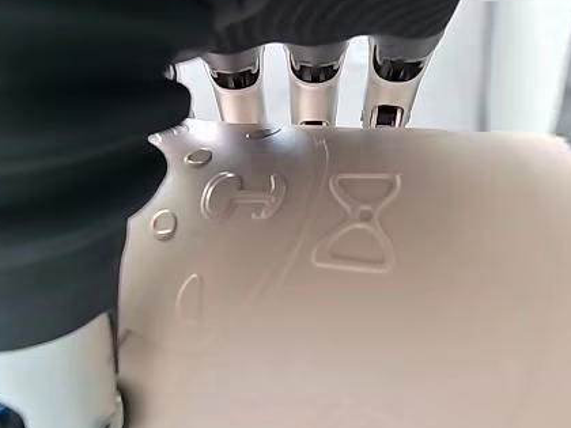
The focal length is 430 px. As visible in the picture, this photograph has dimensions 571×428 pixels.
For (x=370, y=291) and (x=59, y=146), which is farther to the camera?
(x=370, y=291)

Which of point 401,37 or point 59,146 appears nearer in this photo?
point 59,146

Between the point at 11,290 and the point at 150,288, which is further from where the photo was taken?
the point at 150,288

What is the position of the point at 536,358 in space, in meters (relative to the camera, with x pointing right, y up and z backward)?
(0.047, -0.027, -0.080)

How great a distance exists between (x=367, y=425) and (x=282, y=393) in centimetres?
1.8

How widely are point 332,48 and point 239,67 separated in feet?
0.122

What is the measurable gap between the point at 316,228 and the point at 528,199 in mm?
44

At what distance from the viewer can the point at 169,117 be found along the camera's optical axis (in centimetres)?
6.1

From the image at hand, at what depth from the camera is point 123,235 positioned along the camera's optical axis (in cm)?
6.5

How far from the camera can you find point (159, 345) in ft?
0.303

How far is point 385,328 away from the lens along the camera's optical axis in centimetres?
8.4

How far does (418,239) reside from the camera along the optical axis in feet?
0.285

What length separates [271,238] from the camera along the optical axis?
9.4 centimetres

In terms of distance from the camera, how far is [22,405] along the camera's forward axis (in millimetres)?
68

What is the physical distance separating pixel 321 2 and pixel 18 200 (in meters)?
0.059

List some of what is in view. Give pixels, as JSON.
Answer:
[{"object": "pink mug", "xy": [358, 321]}]

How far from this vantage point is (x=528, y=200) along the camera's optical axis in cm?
8.7

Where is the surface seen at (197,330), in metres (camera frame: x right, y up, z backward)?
(-0.019, -0.025, -0.091)
